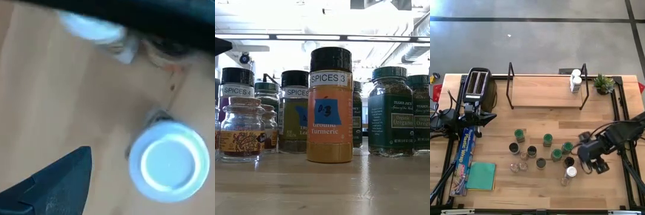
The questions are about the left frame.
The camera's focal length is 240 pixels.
Judging by eye, the white-lidded jar located at <169, 163> is 13.2 cm from the camera.
Side to side, the width of the white-lidded jar located at <169, 163> is about 4.7 cm.
